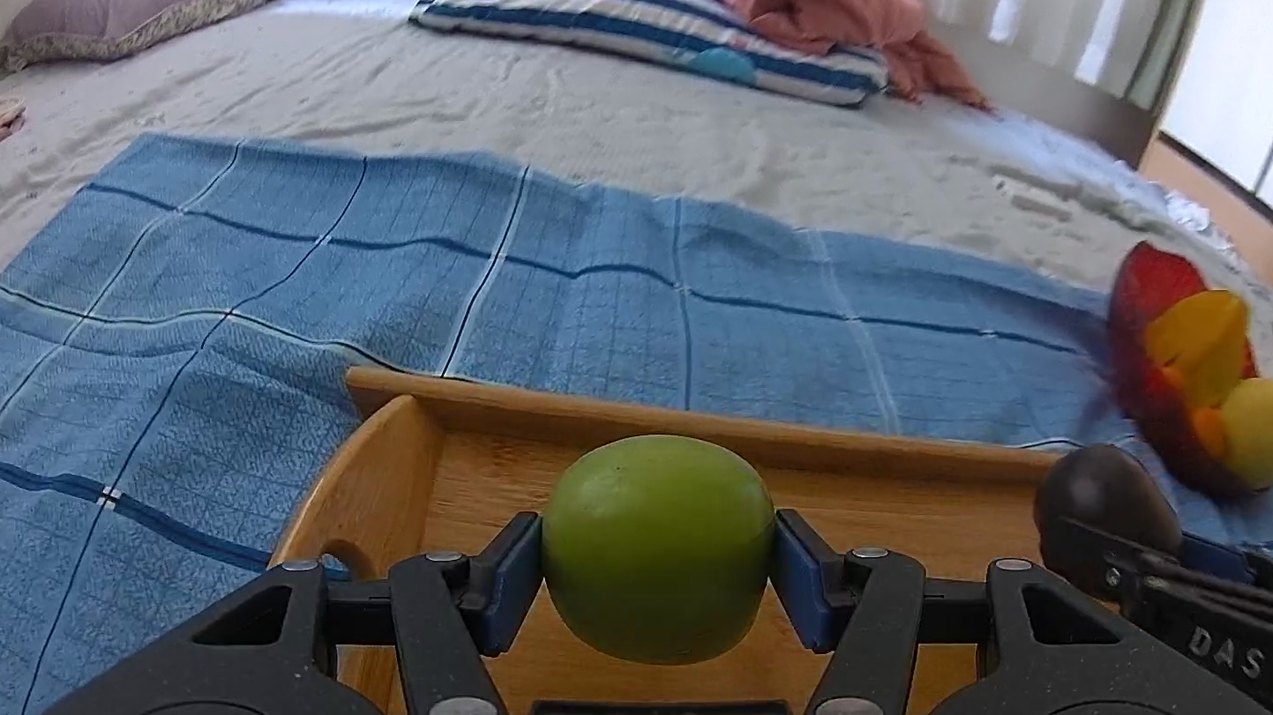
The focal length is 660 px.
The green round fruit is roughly 46mm across.
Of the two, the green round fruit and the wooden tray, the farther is the wooden tray.
